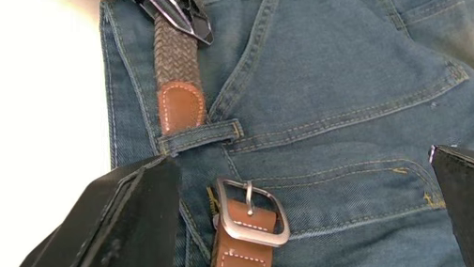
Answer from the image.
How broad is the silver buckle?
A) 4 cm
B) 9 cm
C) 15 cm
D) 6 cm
A)
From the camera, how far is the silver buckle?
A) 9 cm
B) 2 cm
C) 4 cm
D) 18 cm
D)
